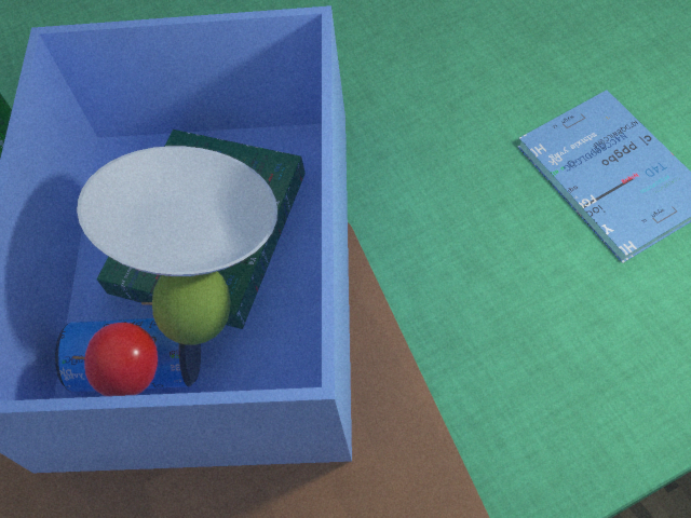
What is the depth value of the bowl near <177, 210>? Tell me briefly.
In this image, the depth of the bowl near <177, 210> is roughly 755 millimeters.
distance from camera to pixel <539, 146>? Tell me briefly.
The camera is separated from pixel <539, 146> by 878 millimeters.
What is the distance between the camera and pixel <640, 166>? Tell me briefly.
Measured from the camera, pixel <640, 166> is 855 millimeters away.
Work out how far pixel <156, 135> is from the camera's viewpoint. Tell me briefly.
Seen from the camera, pixel <156, 135> lies at a depth of 943 millimeters.
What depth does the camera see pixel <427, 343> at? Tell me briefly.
Pixel <427, 343> has a depth from the camera of 795 millimeters.
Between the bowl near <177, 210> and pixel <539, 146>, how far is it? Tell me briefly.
Straight-line distance, pixel <539, 146> to the bowl near <177, 210>: 394 millimeters.
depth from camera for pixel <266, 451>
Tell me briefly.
In this image, the depth of pixel <266, 451> is roughly 710 millimeters.
